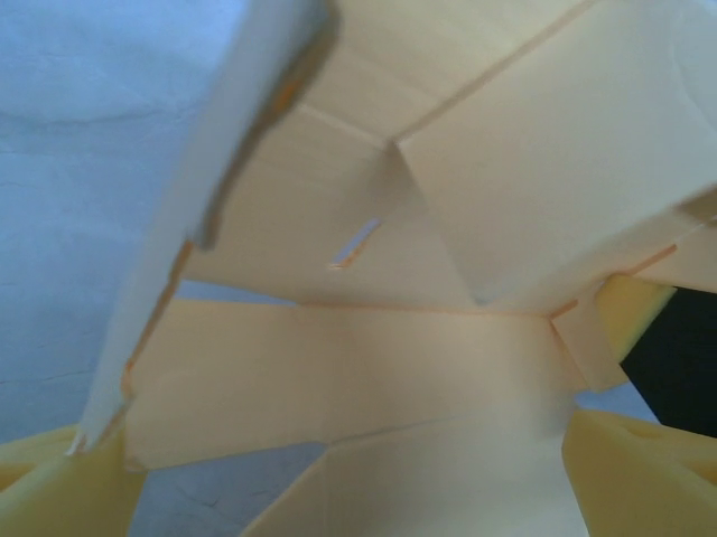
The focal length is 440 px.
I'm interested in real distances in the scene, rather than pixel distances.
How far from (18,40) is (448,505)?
10.12 inches

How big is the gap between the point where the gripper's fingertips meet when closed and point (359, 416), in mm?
38

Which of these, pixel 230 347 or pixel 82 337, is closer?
pixel 230 347

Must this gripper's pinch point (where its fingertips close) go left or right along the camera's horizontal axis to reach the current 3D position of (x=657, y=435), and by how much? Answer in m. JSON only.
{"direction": "right", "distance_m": 0.053}

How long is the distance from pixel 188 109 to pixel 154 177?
0.05 meters

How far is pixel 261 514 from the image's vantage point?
0.511 ft

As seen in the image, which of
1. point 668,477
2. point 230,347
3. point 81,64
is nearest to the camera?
point 668,477

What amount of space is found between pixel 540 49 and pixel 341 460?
0.11 m

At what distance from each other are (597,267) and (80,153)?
0.22 metres

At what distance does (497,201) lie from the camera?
62 millimetres

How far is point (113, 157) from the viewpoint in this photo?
7.47 inches

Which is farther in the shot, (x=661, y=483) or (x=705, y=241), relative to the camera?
(x=705, y=241)

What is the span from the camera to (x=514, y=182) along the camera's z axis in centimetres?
6.1

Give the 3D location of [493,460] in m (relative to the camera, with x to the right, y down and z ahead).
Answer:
(0.051, 0.069, 0.158)

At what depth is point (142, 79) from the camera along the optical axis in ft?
0.70

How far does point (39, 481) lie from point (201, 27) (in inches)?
9.79

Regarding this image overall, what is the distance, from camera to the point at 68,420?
14.5 cm

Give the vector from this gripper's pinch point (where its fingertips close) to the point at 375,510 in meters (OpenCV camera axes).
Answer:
(0.006, 0.036, 0.036)

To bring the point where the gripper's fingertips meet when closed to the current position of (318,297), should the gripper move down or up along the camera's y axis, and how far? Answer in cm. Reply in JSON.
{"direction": "up", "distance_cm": 2.8}

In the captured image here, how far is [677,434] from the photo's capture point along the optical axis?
0.08m

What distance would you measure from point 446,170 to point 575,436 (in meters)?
0.06

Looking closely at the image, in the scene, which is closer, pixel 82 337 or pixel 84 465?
pixel 84 465

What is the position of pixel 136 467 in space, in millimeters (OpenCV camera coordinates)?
(-44, 40, 89)

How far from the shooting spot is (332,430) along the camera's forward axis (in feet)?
0.41

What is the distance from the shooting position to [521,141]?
0.06 m

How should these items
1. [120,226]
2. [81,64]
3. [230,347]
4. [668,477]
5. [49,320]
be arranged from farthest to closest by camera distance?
[81,64] → [120,226] → [49,320] → [230,347] → [668,477]

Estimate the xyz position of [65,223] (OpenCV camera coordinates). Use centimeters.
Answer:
(-11.2, -1.8, 17.0)
